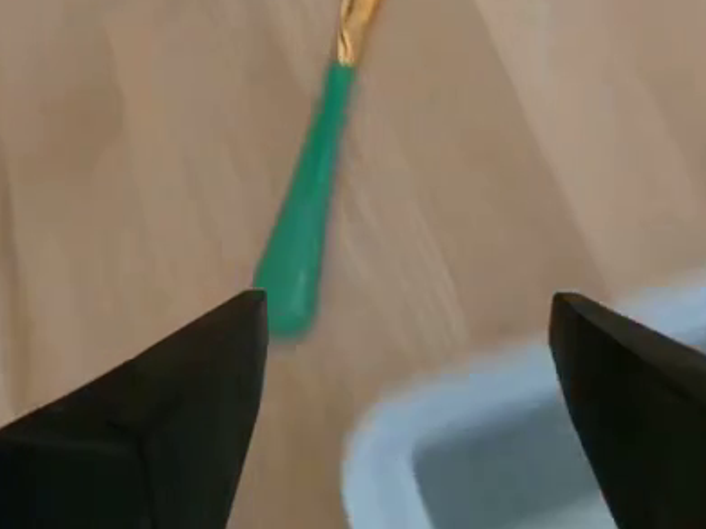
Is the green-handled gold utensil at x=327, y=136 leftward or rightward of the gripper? Left
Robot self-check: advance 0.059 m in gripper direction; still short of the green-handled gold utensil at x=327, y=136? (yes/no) Yes
